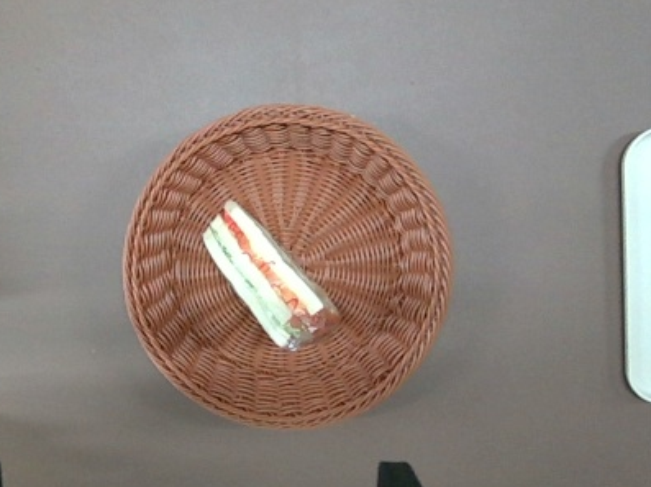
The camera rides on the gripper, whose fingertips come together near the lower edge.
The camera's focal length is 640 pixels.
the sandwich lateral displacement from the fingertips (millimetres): right by 36
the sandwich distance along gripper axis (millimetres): 365
